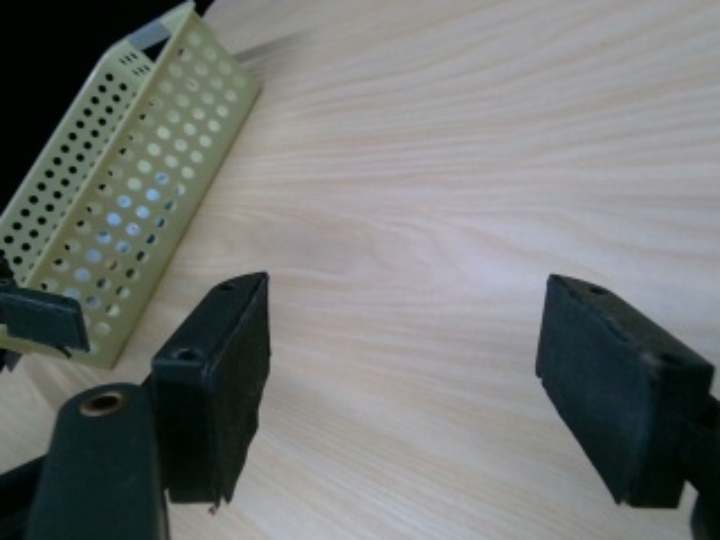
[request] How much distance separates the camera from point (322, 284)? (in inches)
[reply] Estimated at 10.3 inches.
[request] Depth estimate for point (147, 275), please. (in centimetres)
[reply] About 37.5 centimetres.
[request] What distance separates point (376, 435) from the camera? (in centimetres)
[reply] Roughly 19.9 centimetres.
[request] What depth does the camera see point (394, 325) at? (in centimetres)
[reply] The depth is 21.8 centimetres.
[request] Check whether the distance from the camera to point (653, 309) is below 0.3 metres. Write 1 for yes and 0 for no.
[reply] 1
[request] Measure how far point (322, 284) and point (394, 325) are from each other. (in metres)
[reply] I get 0.058 metres.
